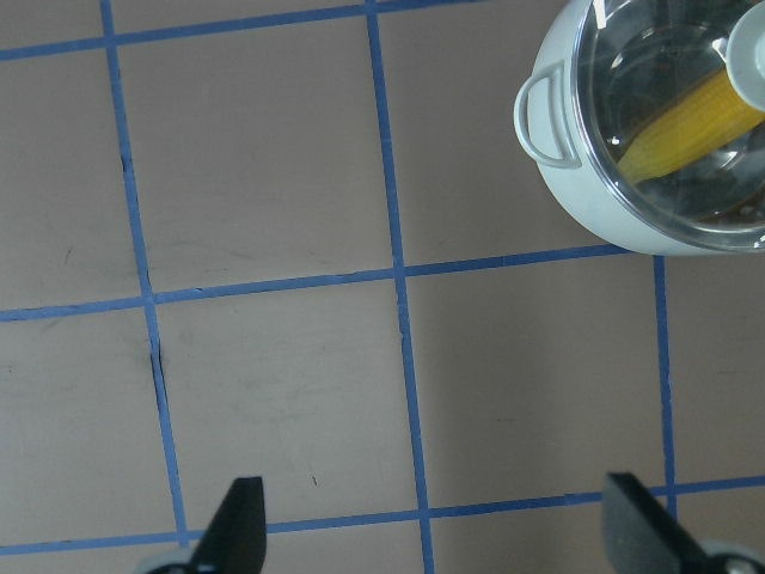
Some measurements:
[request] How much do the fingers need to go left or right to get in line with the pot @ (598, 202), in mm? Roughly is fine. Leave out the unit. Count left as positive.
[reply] -143
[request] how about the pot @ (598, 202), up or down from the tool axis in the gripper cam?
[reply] up
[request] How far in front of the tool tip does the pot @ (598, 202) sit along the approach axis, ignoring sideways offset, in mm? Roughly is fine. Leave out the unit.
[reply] 255
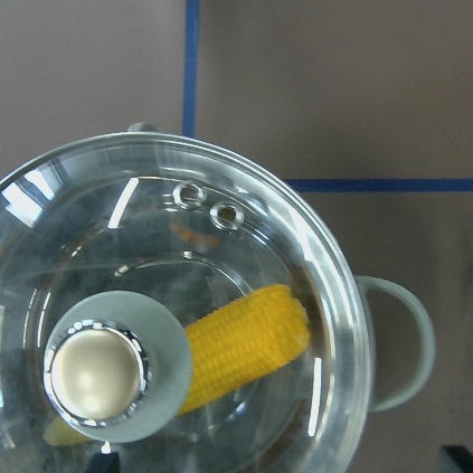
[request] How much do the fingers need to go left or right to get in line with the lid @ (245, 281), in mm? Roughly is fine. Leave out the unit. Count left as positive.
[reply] +6
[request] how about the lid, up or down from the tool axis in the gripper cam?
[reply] up
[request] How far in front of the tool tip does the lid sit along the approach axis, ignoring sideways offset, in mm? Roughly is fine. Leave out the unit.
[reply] 205
